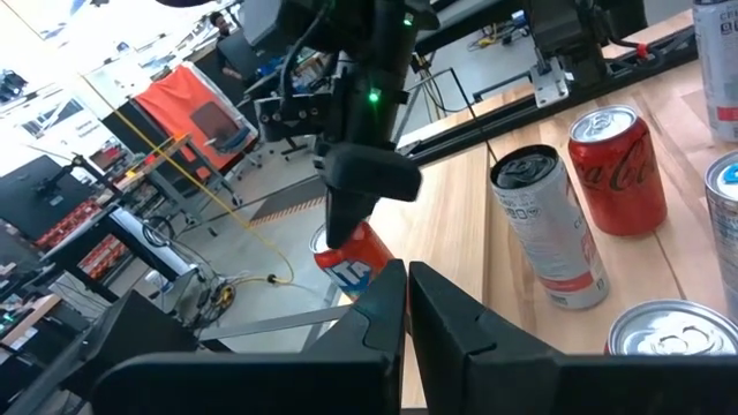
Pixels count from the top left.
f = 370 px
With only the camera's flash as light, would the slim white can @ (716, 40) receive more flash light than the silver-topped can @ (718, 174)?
no

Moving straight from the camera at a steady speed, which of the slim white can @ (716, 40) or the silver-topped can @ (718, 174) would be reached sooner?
the silver-topped can

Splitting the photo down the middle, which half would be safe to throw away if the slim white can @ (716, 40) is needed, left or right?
left

